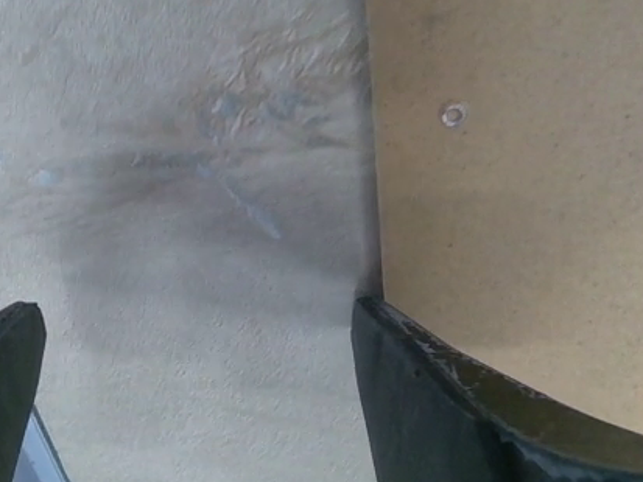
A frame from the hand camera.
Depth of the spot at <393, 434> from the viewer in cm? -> 12.2 centimeters
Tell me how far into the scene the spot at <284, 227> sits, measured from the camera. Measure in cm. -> 14.5 centimeters
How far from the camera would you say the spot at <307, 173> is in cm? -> 13.8 centimeters
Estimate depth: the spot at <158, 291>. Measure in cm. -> 15.9 centimeters
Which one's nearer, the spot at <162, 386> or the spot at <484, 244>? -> The spot at <484, 244>
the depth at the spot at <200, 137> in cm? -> 13.5 centimeters
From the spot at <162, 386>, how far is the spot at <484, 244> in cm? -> 9.1 centimeters
